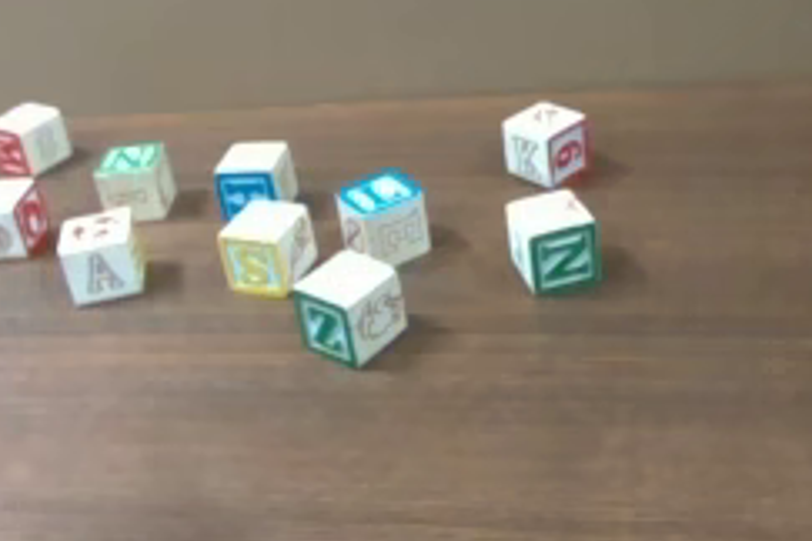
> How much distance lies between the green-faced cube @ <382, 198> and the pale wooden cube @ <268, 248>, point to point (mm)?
53 millimetres or so.
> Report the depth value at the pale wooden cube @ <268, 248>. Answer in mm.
It's about 463 millimetres away.
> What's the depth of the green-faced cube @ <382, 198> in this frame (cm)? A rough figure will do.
Approximately 48 centimetres.
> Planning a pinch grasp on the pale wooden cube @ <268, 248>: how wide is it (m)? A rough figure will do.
About 0.04 metres.
